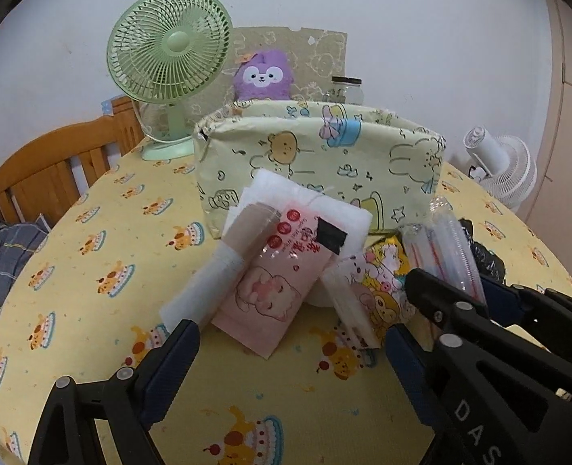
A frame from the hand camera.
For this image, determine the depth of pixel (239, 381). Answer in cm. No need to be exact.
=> Pixel (239, 381) sits about 11 cm away.
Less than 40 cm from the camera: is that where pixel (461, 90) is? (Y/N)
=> N
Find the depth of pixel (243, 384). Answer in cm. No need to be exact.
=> Roughly 11 cm from the viewpoint.
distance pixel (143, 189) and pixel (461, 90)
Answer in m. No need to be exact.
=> It's about 0.94 m.
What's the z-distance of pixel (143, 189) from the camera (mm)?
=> Pixel (143, 189) sits about 303 mm away.
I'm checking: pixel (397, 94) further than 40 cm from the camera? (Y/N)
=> Y
